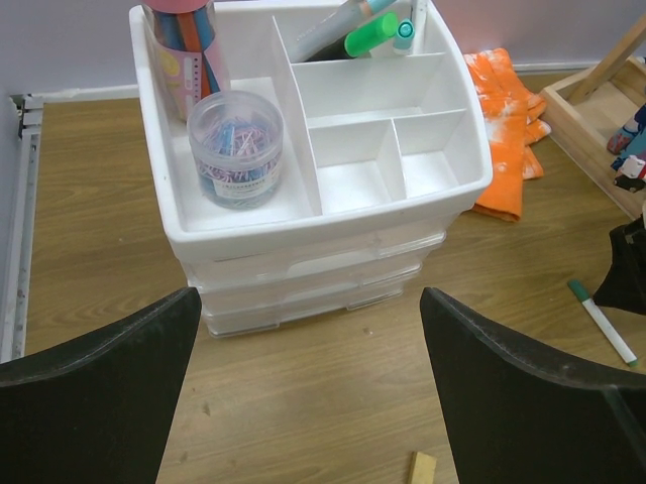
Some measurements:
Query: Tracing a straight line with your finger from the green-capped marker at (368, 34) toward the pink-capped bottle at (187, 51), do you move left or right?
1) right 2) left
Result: 2
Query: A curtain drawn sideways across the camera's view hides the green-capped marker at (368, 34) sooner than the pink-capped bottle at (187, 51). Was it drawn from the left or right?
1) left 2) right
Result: 2
